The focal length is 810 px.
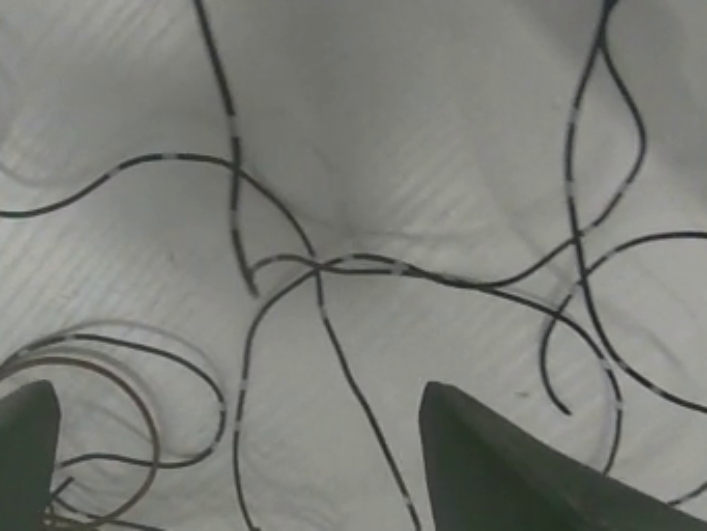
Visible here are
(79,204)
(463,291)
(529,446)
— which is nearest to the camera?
(529,446)

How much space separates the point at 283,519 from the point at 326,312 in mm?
63

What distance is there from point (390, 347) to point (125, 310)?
6.8 cm

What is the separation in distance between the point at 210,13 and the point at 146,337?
0.079 metres

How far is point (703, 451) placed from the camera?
23.2cm

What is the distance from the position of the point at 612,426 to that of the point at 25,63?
0.175 metres

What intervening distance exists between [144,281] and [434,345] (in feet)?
0.247

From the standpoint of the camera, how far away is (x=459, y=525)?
0.424ft

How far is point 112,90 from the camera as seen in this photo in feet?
0.588

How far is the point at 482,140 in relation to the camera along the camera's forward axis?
19.5cm

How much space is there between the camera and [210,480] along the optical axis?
0.214 metres

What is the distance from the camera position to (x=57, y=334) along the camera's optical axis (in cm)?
19.5

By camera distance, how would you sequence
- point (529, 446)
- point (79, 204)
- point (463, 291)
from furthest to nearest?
point (463, 291) > point (79, 204) > point (529, 446)

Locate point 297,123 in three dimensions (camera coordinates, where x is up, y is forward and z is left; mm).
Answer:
(32, 188, 13)

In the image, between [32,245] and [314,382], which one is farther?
[314,382]

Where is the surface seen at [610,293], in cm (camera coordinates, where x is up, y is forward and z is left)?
(-0.7, 21.3, -6.3)

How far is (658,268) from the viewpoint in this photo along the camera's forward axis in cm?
21.2

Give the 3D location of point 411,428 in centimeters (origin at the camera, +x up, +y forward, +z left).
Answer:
(-4.4, 21.8, -1.5)

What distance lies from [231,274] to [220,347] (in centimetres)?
2.0

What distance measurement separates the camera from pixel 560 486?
0.099 metres

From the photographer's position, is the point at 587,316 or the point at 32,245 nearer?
the point at 32,245

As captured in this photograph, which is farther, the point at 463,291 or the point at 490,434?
the point at 463,291

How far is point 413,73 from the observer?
188 mm
